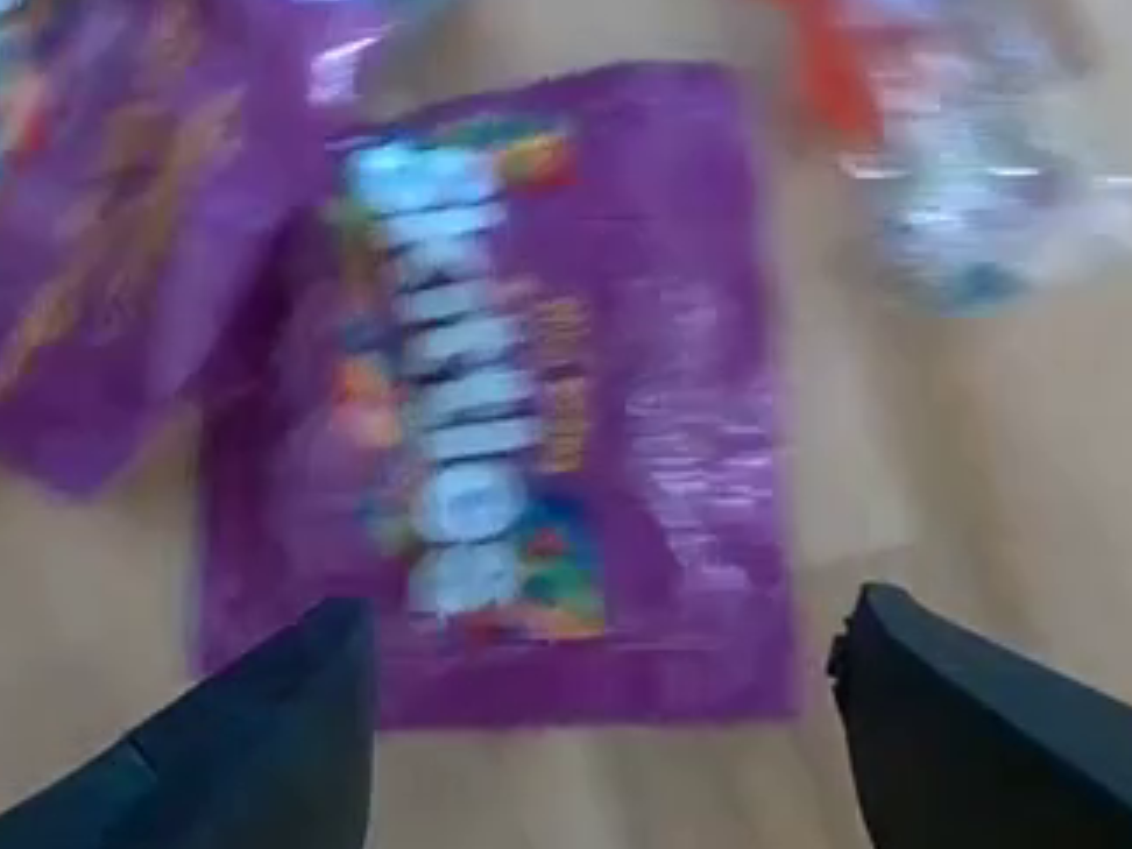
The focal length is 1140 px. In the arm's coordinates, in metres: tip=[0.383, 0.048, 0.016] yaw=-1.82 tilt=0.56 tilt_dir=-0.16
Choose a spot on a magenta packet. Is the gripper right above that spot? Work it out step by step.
Magenta packet: pixel (487, 462)
Going straight down, the gripper lands at: (609, 647)
Gap right in the image: about -0.014 m
Gap up in the image: about 0.021 m
Image right, in the arm's axes = (cos(yaw), sin(yaw)) = (cos(-1.82), sin(-1.82)) = (-0.247, -0.969)
Image up, in the arm's axes = (-sin(yaw), cos(yaw)) = (0.969, -0.247)
Move = gap right * image right + gap up * image up = -0.014 * (-0.247, -0.969) + 0.021 * (0.969, -0.247) = (0.024, 0.008) m
New position = tip + move = (0.383, 0.048) + (0.024, 0.008) = (0.407, 0.056) m
Distance to move = sqrt(0.024^2 + 0.008^2) = 0.025 m
Lined up (within 0.02 m)? 0.025 >= 0.02, so no
